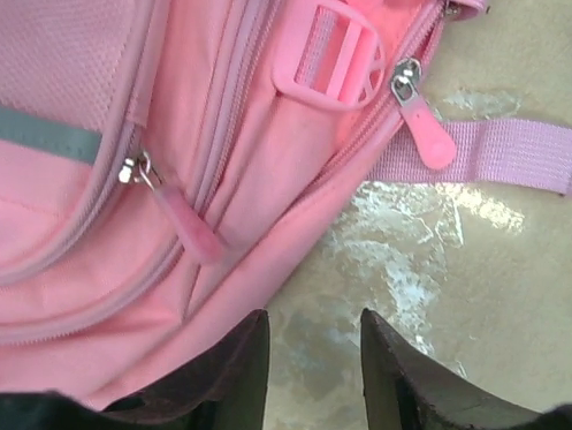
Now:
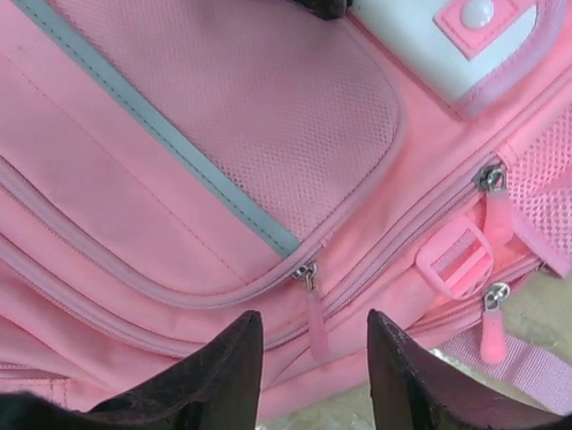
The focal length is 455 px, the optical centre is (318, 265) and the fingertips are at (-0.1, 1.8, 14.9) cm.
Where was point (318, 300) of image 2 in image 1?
[177, 194]
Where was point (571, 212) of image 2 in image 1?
out of view
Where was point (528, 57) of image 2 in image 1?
out of view
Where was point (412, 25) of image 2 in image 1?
out of view
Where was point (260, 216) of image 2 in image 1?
[30, 123]
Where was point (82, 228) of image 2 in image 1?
out of view
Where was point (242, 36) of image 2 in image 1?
out of view
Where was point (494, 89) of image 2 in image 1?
out of view
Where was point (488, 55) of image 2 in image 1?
out of view
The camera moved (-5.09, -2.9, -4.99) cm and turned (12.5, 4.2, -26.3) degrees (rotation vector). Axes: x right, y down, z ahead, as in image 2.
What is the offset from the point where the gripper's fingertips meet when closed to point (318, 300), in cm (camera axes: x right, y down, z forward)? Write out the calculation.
Same point in image 1: (177, 194)
Lens distortion: small
Corrected for the turn = (177, 194) rotated by (-12.5, -4.2, 26.3) degrees = (169, 228)
Shift in x = 169 − 318 = -149 px
Pixels from centre = 169 − 318 = -149 px
Depth = (focal length × move right − pixels from centre × move ahead) ÷ shift = (455 × (-5.09) − (-149) × (-4.99)) ÷ (-149) = (-2315.95 − 743.51) ÷ (-149) = -3059.46 ÷ (-149) = 20.5 cm
Right of the camera = (x − centre x) × depth ÷ focal length = (318 − 318) × 20.5 ÷ 455 = 0.0 cm
Down from the camera = (y − centre y) × depth ÷ focal length = (300 − 265) × 20.5 ÷ 455 = 1.6 cm
Offset = (right, down, depth) − fingertips = (0.0, 1.6, 20.5) − (-0.1, 1.8, 14.9) = (0.1, -0.2, 5.6) cm
Between the fingers? no
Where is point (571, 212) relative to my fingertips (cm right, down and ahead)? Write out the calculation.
Same point in image 1: out of view, so can't triangulate
Estimated depth ≈ 21.1 cm
Right of the camera ≈ 11.9 cm
Down from the camera ≈ -2.5 cm
Offset = (right, down, depth) − fingertips = (11.9, -2.5, 21.1) − (-0.1, 1.8, 14.9) = (12.0, -4.3, 6.2) cm
Between the fingers? no
